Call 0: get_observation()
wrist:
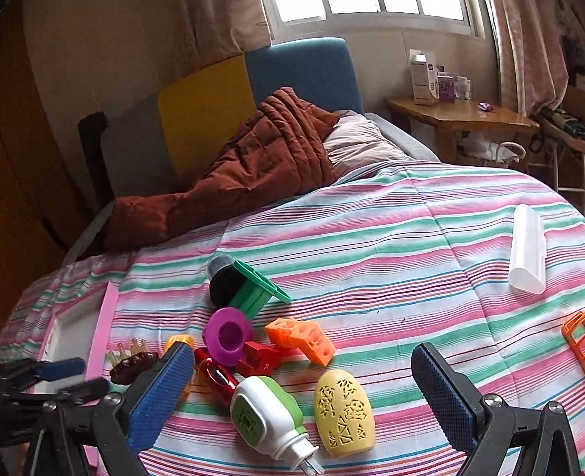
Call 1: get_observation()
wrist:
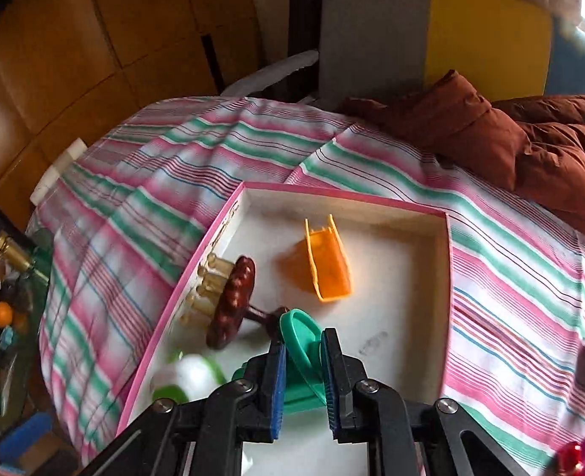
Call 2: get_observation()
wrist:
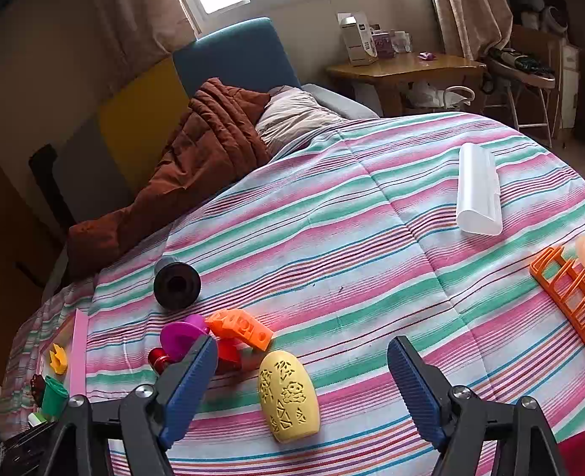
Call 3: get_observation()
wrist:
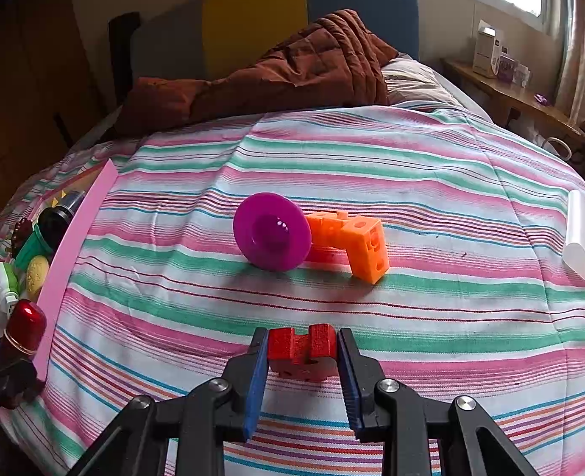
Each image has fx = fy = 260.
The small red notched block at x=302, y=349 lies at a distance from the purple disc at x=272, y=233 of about 0.084 m.
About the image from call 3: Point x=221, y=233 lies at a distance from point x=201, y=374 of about 0.116 m.
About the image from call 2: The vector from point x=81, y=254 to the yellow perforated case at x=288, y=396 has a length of 0.500 m.
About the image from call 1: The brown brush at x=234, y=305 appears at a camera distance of 0.135 m.
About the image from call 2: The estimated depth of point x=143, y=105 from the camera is 0.749 m.
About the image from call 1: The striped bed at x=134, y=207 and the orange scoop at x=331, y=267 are 0.281 m apart.
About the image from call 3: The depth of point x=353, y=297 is 0.164 m.
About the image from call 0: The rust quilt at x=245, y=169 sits 0.482 m from the camera.
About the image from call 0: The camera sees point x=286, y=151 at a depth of 0.478 m.
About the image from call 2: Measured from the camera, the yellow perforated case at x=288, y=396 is 0.153 m away.
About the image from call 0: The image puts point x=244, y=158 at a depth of 0.502 m.
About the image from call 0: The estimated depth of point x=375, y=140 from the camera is 0.564 m.
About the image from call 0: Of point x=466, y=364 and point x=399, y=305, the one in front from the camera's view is point x=466, y=364.
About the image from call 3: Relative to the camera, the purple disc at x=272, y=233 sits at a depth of 0.171 m.
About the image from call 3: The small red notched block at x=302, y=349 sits 0.107 m from the camera.
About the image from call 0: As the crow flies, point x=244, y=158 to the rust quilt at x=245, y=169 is 0.035 m.
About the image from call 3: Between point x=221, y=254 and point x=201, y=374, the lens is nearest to point x=201, y=374.
